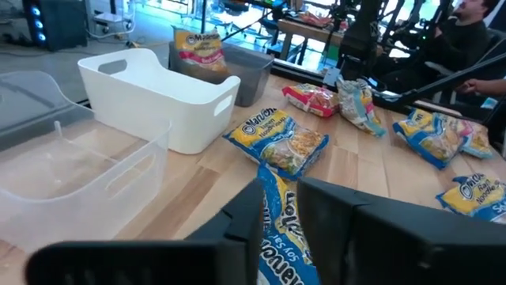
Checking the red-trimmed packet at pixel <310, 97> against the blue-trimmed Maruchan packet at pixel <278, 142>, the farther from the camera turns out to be the red-trimmed packet.
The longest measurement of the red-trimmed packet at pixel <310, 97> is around 126 mm.
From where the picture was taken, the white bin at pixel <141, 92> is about 316 mm away.
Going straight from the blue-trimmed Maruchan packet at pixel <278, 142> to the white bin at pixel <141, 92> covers 190 mm.
